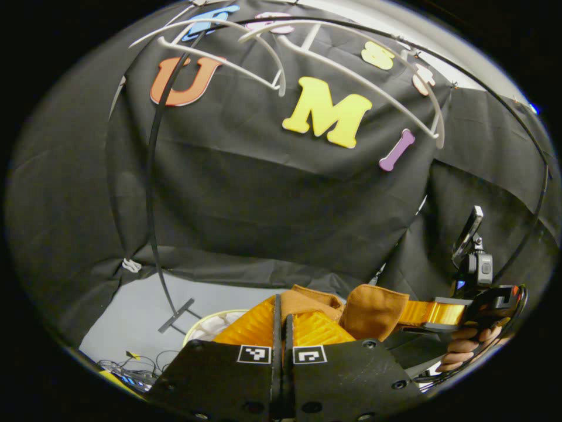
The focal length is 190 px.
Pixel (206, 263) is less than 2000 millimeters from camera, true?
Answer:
yes
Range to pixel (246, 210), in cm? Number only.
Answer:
79.4
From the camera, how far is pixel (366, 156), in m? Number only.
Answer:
0.725
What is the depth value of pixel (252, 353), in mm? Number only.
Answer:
57
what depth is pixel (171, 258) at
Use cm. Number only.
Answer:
91.0
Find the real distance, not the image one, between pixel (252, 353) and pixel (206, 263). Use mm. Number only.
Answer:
1031
